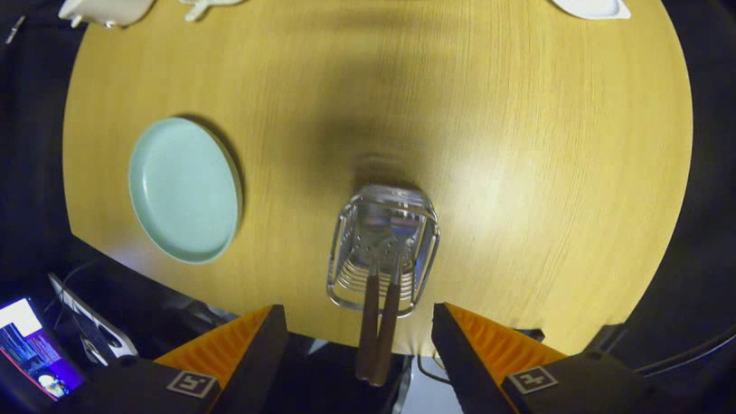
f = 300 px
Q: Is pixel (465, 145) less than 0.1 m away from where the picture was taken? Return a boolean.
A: False
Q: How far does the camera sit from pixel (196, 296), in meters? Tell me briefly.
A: I'd estimate 0.394 m.
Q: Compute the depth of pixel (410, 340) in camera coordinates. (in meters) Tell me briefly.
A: 0.346 m from the camera.
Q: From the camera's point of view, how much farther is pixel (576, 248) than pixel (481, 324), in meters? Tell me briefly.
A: Around 0.162 m deeper.
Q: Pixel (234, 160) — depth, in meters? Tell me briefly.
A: About 0.323 m.
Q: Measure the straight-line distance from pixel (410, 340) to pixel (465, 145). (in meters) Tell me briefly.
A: It's about 0.278 m.
